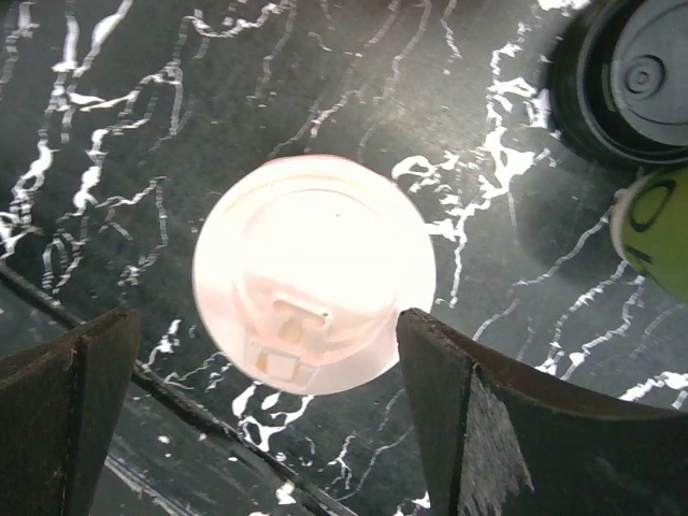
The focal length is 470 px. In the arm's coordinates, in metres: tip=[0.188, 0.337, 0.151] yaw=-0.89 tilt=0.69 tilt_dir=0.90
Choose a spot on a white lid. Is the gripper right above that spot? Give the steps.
White lid: pixel (315, 263)
Spot straight below the gripper: (274, 302)
Error right in the image ≈ 0.014 m
Error up in the image ≈ 0.013 m
Image right, in the arm's axes = (cos(yaw), sin(yaw)) = (cos(-0.89), sin(-0.89)) = (0.629, -0.777)
Image up, in the arm's axes = (-sin(yaw), cos(yaw)) = (0.777, 0.629)
Move = error right × image right + error up × image up = 0.014 × (0.629, -0.777) + 0.013 × (0.777, 0.629) = (0.019, -0.003) m
Target = tip + move = (0.188, 0.337) + (0.019, -0.003) = (0.207, 0.334) m
Length of the move = √(0.019² + (-0.003)²) = 0.019 m
Lined up (within 0.02 m)? 0.019 < 0.02, so yes
